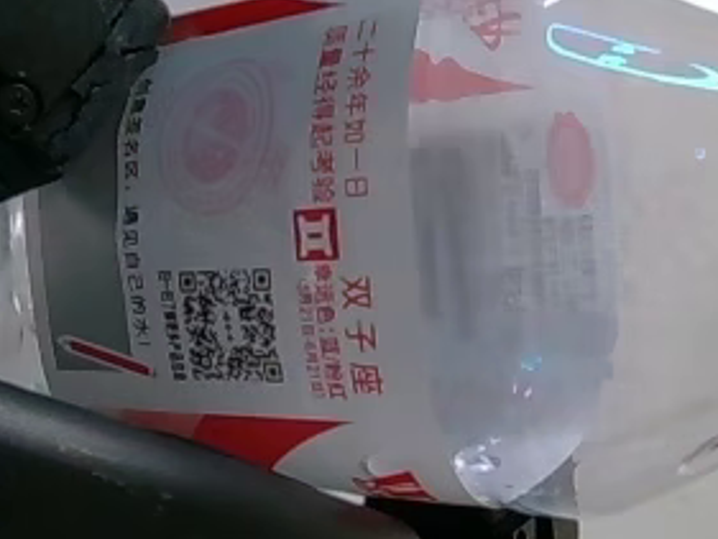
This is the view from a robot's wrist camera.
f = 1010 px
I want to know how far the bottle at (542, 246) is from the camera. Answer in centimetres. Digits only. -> 8.5
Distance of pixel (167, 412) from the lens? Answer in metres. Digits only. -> 0.103
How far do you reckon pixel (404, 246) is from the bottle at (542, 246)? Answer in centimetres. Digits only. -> 1.2
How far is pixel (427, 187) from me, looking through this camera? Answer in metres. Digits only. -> 0.087
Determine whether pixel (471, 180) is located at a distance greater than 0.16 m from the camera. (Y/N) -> N
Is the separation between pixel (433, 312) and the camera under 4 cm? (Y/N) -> N
